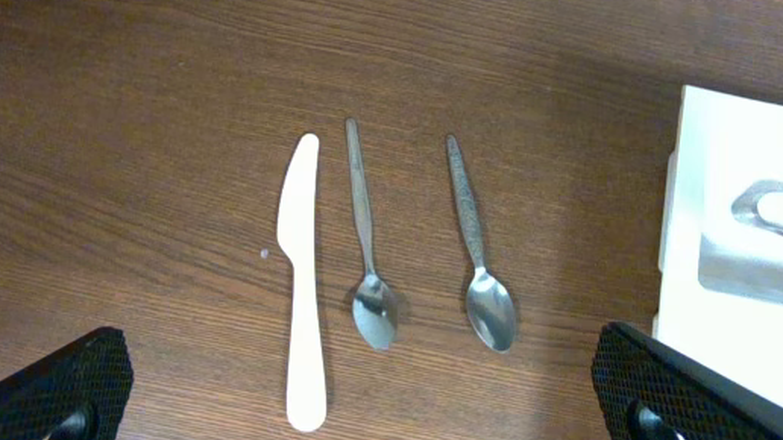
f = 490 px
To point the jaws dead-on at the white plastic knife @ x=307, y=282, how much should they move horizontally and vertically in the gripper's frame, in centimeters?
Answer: 3.5 cm to the left and 11.5 cm down.
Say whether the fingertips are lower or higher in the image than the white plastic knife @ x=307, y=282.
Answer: Lower.
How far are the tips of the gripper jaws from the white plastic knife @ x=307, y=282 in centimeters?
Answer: 20.6 cm.
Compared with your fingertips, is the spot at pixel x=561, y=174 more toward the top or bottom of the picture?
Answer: Top.
